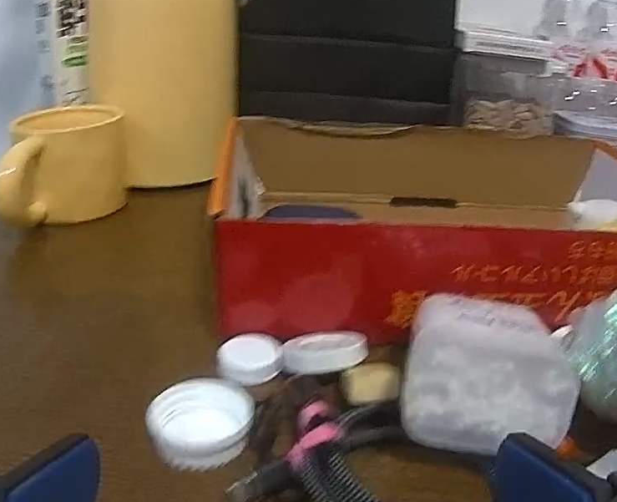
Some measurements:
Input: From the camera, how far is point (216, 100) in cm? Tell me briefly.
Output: Looks like 54.7 cm.
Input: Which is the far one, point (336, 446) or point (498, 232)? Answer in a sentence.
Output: Point (498, 232) is further.
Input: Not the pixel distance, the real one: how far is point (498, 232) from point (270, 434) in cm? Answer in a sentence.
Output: They're about 14.6 cm apart.
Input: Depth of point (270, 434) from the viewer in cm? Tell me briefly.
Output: Roughly 25.5 cm from the viewpoint.
